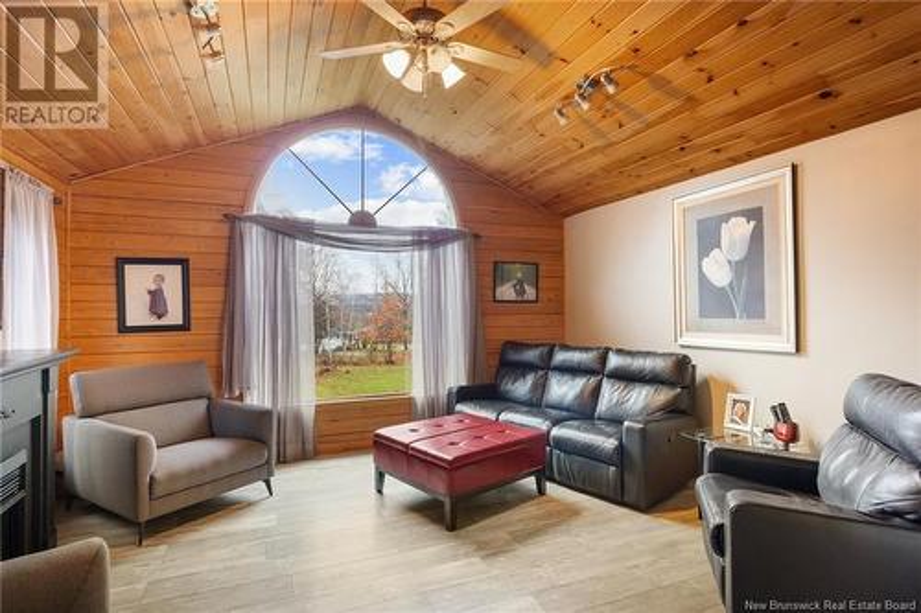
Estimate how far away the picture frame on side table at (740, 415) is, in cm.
341.0
